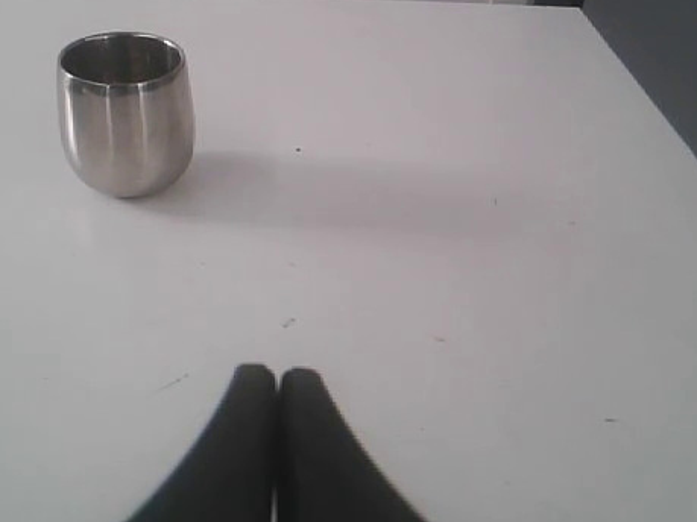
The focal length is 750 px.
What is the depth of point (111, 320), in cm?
35.6
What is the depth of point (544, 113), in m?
0.538
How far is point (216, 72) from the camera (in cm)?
57.5
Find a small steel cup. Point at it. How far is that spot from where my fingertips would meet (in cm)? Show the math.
Where the fingertips would meet: at (274, 422), depth ≈ 12.0 cm
Small steel cup: at (125, 93), depth ≈ 38.5 cm
Forward = object depth - fingertip depth = 38.5 - 12.0 = 26.5 cm
Right of the fingertips ≈ -7.8 cm
Down from the fingertips ≈ -9.9 cm
Total distance = sqrt(forward^2 + right^2 + down^2) = sqrt(26.5^2 + (-7.8)^2 + (-9.9)^2) = 29.3 cm
